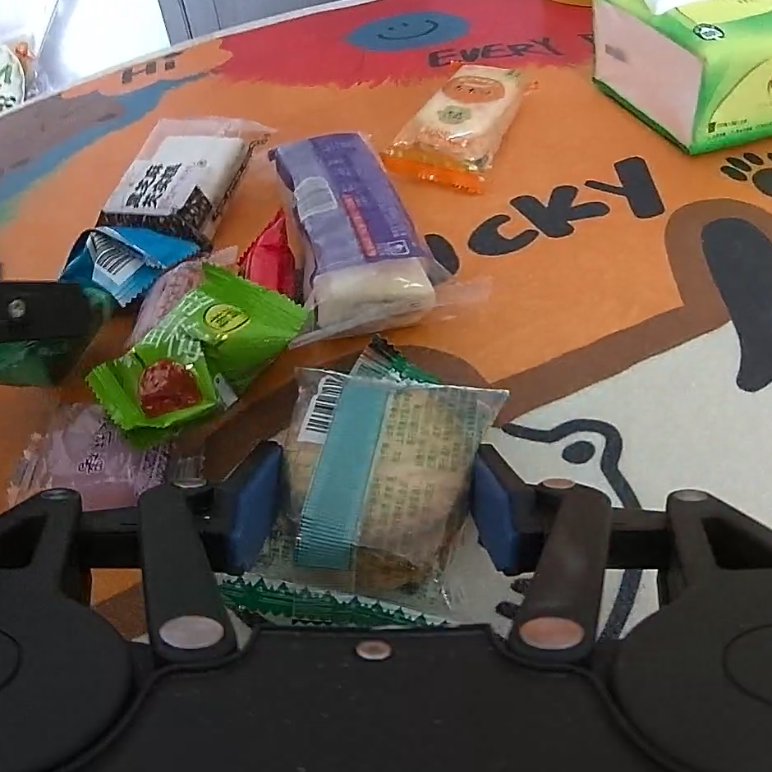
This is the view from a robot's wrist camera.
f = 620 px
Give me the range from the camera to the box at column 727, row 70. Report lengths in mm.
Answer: 235mm
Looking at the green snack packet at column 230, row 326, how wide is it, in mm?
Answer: 31mm
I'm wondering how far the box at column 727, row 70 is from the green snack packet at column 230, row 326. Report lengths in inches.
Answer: 9.6in
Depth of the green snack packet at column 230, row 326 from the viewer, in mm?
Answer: 168mm
